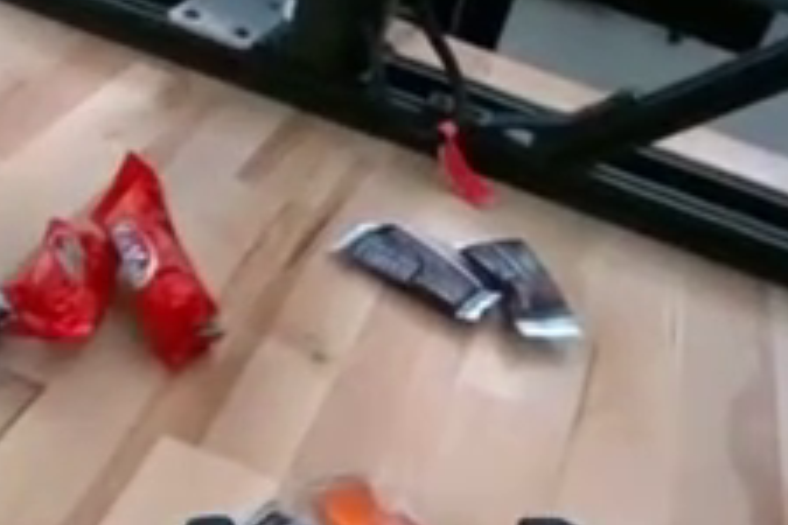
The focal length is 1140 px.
(1) Measured horizontally, which side edge of the photo is a longer distance from the red-wrapped candy @ <64, 281>: left or right?
[A] left [B] right
Solution: B
(2) Is the red-wrapped candy @ <64, 281> lost if only the left half of the frame is kept?
[A] yes [B] no
Solution: B
